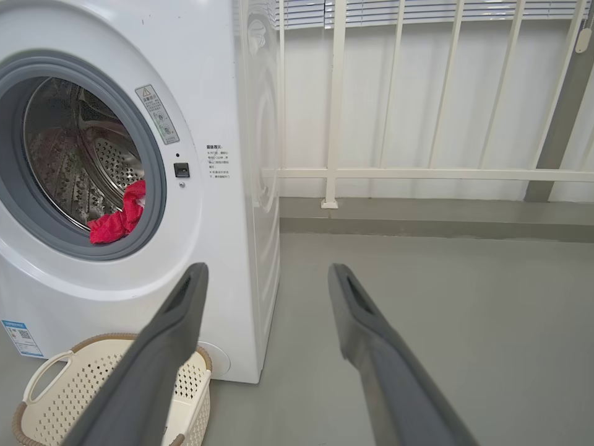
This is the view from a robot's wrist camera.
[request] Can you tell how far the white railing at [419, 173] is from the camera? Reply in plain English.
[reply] Close to 122.5 cm.
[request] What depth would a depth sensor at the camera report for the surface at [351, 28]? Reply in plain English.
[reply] Around 108.2 cm.
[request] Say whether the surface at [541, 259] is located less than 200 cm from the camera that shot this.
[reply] yes
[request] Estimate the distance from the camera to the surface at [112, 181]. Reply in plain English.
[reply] About 73.2 cm from the camera.
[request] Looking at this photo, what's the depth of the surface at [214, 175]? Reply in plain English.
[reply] It's roughly 40.7 cm from the lens.
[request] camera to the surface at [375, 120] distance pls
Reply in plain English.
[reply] Roughly 120.7 cm from the viewpoint.
